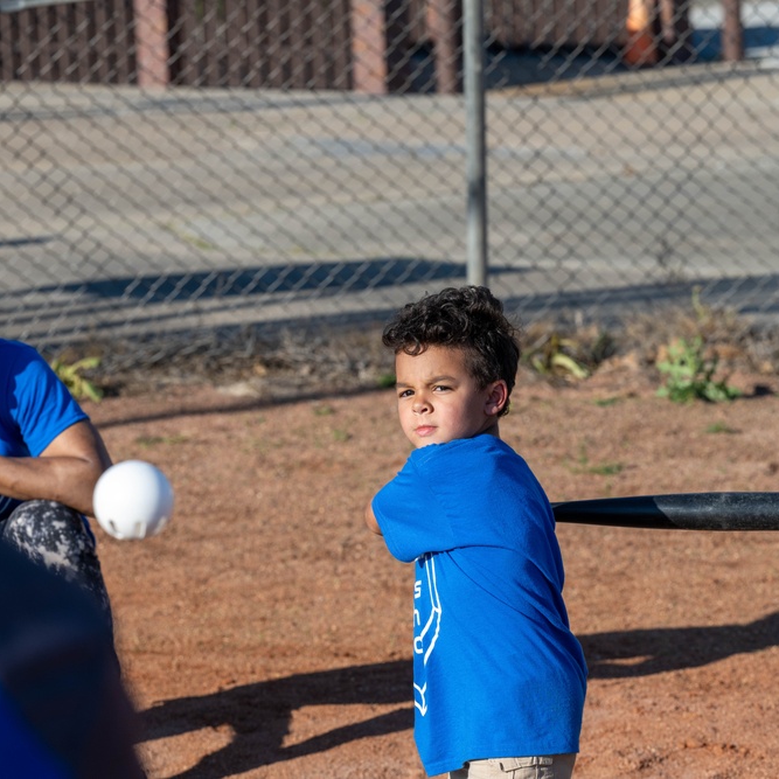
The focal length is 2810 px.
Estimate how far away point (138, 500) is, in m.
5.27
